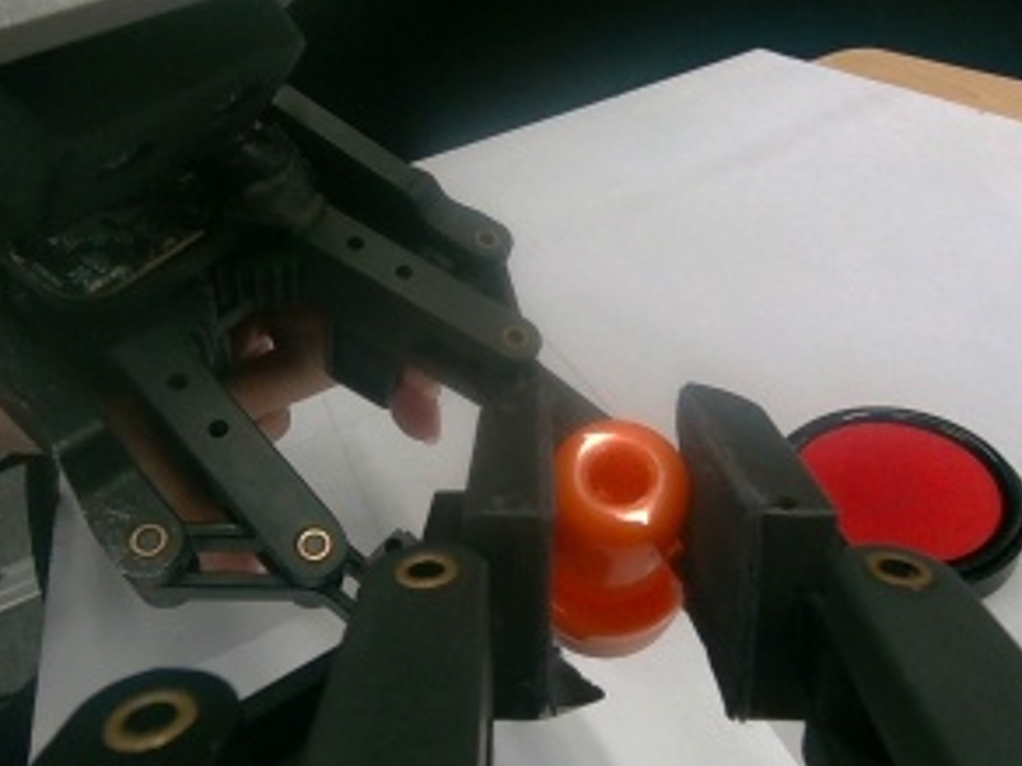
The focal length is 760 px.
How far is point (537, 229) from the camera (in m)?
0.401
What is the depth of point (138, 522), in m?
0.105
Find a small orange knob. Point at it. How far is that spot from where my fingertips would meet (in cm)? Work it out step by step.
Where the fingertips would meet: pixel (608, 452), depth ≈ 11.2 cm
Small orange knob: pixel (617, 466), depth ≈ 9.5 cm
Forward = object depth − fingertip depth = 9.5 − 11.2 = -1.7 cm
Right of the fingertips ≈ 0.0 cm
Down from the fingertips ≈ 0.1 cm
Straight-line distance = √(forward² + right² + down²) = √((-1.7)² + 0.0² + 0.1²) = 1.7 cm
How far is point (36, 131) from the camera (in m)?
0.084
